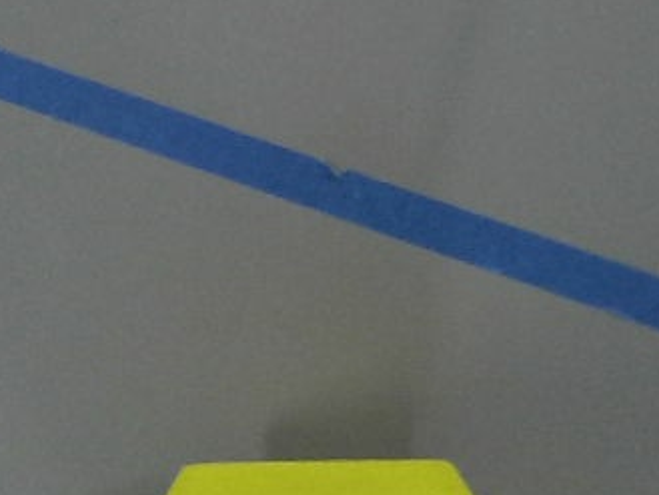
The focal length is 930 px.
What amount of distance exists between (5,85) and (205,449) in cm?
8.3

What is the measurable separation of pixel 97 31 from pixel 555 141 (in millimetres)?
93

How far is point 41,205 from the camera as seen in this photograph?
0.184m

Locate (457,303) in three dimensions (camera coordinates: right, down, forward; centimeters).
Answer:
(2.5, 1.1, 18.4)

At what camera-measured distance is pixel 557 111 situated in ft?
0.601

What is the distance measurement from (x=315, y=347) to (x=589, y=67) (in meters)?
0.076

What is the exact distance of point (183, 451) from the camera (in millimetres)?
186

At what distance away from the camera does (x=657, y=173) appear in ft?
0.602

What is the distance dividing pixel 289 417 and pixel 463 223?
51 mm

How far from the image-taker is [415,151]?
18.3cm

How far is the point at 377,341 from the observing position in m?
0.185

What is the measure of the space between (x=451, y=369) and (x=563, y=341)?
0.86 inches

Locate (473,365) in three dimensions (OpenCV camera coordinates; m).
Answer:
(0.028, 0.023, 0.185)

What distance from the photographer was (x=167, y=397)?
0.608 feet

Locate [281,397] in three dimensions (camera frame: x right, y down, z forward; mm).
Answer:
(-10, 29, 185)

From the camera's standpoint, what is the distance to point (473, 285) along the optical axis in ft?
0.604

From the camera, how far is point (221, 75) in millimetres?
183

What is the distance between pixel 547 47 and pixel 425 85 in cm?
2.5
